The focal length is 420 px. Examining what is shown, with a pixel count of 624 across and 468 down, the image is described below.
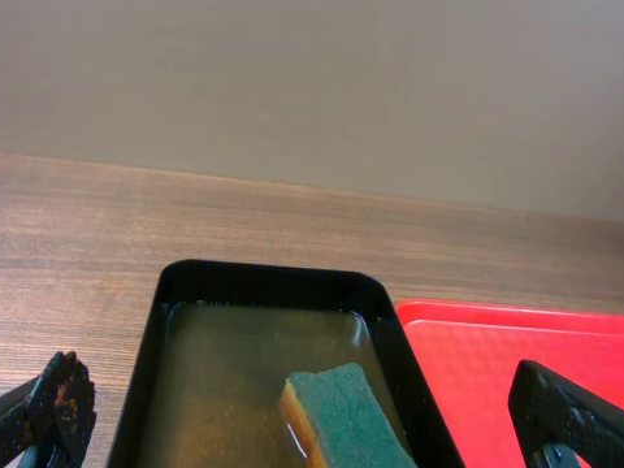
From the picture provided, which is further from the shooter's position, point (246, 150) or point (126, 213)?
point (246, 150)

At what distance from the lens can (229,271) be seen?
1.139ft

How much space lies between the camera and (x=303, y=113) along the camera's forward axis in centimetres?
56.4

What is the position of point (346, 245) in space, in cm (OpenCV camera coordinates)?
(3.9, 1.3, 49.4)

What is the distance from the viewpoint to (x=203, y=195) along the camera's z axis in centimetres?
53.5

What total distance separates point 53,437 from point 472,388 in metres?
0.32

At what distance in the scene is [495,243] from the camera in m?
0.57

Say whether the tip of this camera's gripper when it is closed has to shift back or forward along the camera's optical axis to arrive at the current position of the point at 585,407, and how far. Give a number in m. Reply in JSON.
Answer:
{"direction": "back", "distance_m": 0.024}

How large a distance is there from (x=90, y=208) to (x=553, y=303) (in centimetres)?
52.1

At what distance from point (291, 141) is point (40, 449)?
1.738ft

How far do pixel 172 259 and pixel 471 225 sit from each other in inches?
16.39

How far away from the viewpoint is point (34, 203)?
447 millimetres

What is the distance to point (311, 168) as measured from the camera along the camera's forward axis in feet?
1.99

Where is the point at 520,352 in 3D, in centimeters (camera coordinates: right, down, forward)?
(18.7, 10.7, 38.1)

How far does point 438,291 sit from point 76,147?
0.48 meters

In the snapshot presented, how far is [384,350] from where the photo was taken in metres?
0.33

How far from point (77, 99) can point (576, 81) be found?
669mm

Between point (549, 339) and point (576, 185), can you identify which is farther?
point (576, 185)

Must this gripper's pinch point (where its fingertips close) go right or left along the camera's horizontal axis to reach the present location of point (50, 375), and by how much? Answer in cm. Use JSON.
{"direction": "left", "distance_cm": 4.9}

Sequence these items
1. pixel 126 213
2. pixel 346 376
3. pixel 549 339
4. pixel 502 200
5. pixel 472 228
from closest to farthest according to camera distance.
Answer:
pixel 346 376
pixel 549 339
pixel 126 213
pixel 472 228
pixel 502 200

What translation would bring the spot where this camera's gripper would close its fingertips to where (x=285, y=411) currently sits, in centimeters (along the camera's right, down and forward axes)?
(-1.5, 8.4, 18.4)

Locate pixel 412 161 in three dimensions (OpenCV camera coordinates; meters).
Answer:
(0.148, -0.106, 0.627)

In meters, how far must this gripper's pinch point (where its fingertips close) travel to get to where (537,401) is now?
0.05

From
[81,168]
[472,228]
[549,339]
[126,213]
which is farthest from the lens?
[472,228]

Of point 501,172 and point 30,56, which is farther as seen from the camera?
point 501,172

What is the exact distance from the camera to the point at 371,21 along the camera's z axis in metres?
0.52

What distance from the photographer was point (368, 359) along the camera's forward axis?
0.34 m
